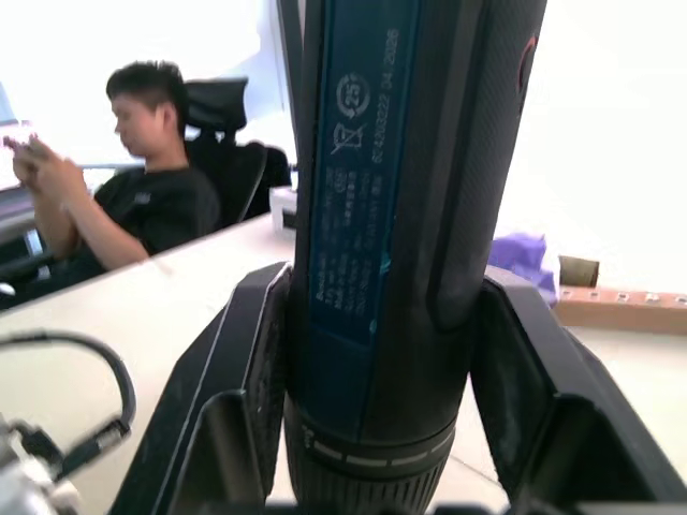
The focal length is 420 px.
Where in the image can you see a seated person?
[140,192]

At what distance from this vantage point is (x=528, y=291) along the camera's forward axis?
0.07 metres

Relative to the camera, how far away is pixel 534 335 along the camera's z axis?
6.3 centimetres

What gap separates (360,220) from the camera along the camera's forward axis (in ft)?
0.21

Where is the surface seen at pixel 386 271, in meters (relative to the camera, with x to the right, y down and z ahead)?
(0.007, 0.003, 0.065)

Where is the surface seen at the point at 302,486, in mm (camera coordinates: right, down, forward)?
(-8, 50, 90)

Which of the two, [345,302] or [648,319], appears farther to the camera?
[648,319]

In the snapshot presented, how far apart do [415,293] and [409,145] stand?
23 mm

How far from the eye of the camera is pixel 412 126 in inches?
2.27

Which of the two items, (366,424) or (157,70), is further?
(157,70)

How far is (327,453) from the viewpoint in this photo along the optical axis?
0.264 feet

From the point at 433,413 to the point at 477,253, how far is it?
1.22 inches

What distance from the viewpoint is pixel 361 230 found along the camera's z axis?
64 mm

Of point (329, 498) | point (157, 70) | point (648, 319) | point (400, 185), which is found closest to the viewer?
point (400, 185)

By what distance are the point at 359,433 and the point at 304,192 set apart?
0.04m

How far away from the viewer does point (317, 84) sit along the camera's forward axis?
0.204 feet

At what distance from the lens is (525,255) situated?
0.46m
